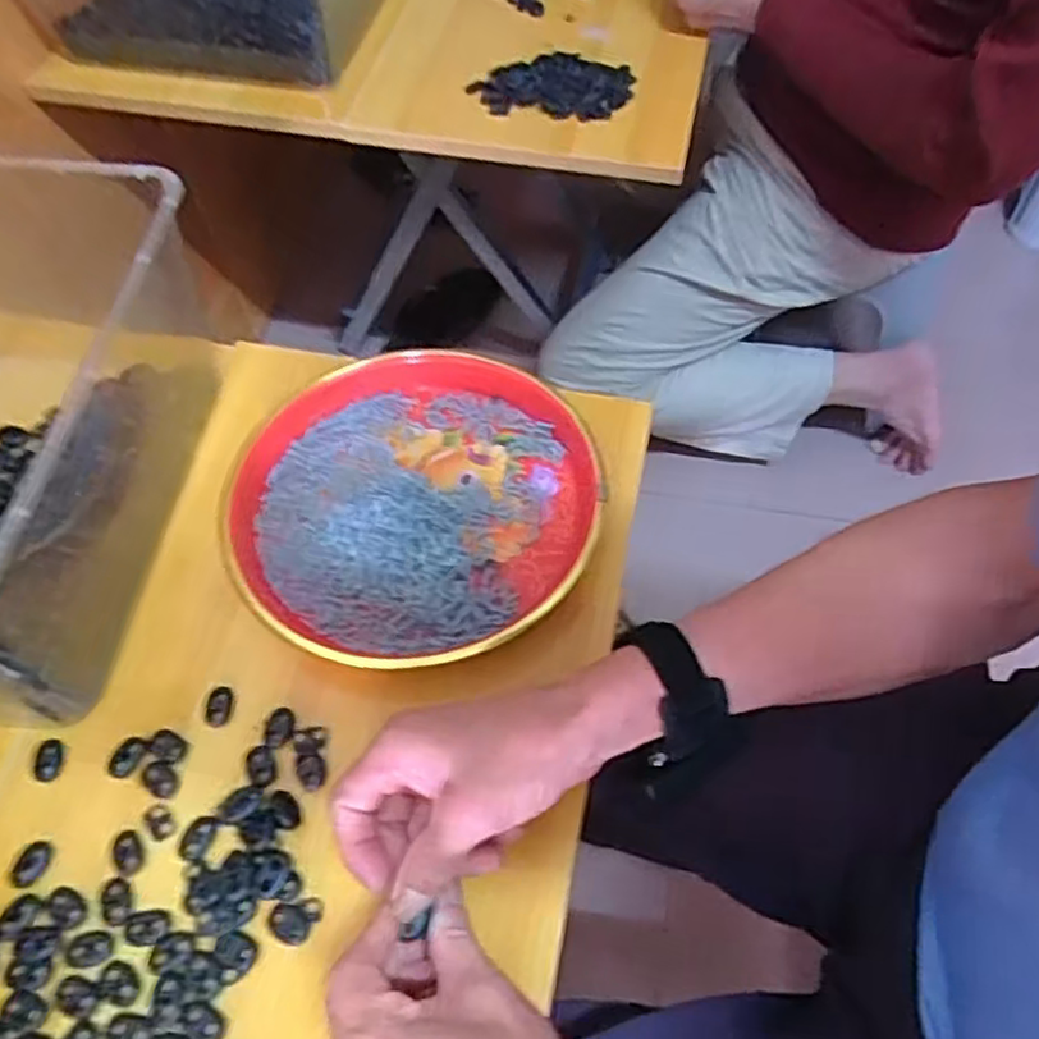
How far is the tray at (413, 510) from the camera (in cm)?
53.8
